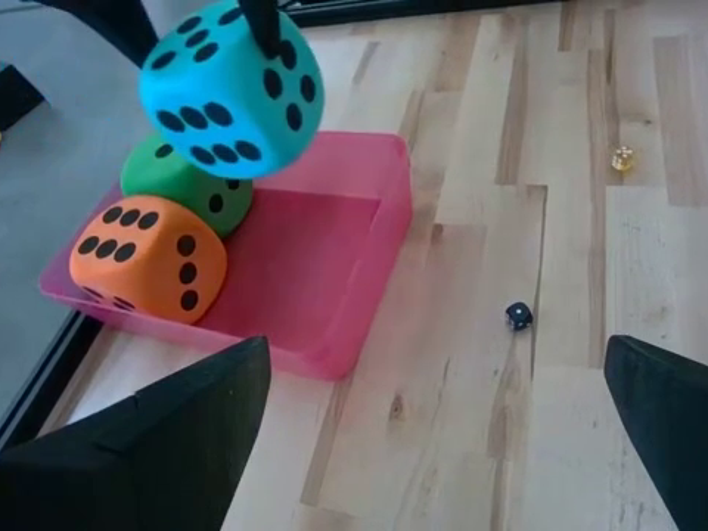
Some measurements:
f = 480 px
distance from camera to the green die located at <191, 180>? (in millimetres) 397
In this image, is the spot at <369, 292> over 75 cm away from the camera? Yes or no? no
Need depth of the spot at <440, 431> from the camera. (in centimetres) 29.4
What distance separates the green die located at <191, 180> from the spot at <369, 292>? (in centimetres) 17.6
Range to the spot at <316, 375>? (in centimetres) 33.3
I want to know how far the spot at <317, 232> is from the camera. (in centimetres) 42.1
